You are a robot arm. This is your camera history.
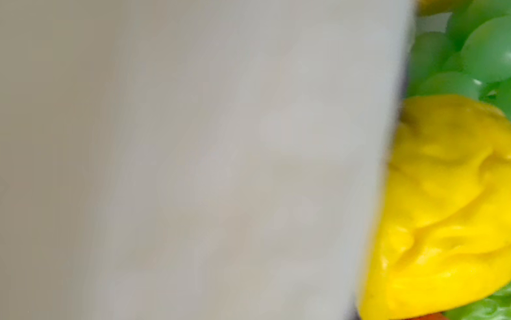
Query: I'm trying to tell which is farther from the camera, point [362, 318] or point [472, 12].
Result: point [472, 12]
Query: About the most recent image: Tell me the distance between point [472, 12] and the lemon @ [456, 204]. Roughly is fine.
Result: 8 cm
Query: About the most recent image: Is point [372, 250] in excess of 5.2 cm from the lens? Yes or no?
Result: yes
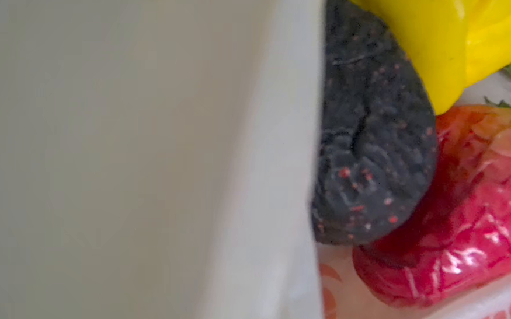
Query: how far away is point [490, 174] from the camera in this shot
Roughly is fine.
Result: 11 cm
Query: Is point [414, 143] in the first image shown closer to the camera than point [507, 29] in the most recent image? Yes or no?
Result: no
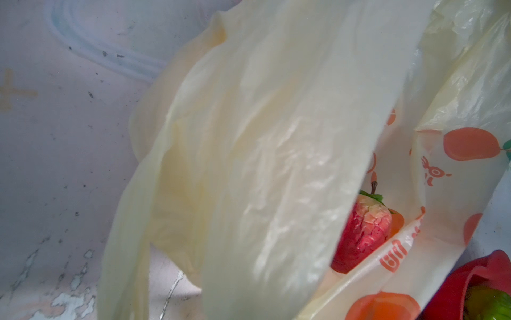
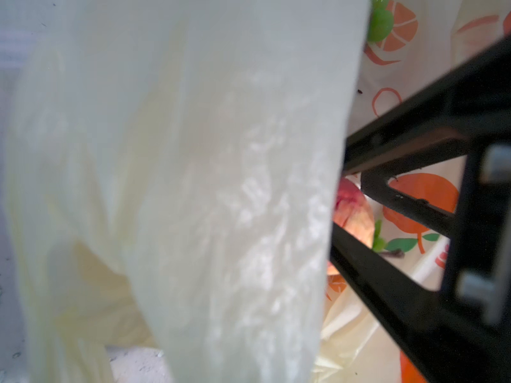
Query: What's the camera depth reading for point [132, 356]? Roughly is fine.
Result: 11 cm
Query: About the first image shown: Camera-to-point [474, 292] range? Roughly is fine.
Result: 13 cm
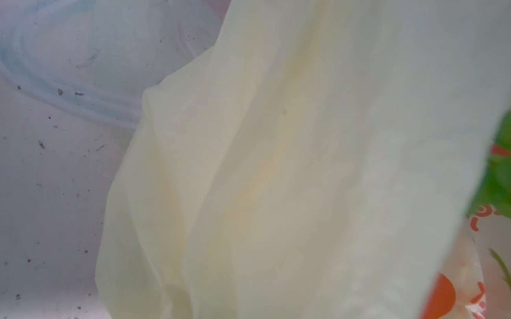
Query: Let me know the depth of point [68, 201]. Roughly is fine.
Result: 11 cm
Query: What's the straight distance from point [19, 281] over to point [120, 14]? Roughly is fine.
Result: 15 cm
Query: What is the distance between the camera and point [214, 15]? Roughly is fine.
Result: 17 cm
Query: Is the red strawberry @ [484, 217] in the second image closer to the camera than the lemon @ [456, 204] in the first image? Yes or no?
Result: yes
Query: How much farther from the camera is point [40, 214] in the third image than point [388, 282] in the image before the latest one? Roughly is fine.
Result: 4 cm
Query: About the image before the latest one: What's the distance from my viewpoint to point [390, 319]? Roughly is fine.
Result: 6 cm
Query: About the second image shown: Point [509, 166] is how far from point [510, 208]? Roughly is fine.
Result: 1 cm
